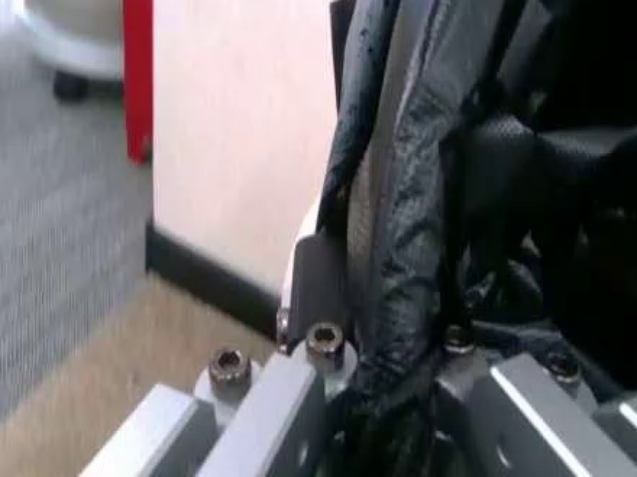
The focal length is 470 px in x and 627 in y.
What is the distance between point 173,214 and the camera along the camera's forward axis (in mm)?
583

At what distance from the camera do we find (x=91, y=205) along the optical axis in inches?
26.78

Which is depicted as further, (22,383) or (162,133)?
(162,133)

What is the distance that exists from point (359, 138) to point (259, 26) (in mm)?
363

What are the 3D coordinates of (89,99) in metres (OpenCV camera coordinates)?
(-0.430, -0.196, 0.871)

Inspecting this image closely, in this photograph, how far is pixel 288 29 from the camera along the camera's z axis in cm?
44.0

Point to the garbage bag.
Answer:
(403,268)

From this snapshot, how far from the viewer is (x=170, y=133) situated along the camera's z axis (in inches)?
21.31

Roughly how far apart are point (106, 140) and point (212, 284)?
35.3 cm

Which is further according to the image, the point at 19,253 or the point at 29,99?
the point at 29,99

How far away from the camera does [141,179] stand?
0.744m

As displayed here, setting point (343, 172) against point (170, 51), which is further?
point (170, 51)

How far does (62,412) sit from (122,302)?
5.07 inches

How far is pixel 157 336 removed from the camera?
1.787 feet

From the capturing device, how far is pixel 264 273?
1.825ft

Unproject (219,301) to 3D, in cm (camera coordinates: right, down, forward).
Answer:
(-12.4, 5.9, 58.8)

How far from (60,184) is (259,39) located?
1.367 feet

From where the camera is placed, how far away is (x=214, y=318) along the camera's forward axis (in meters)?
0.579
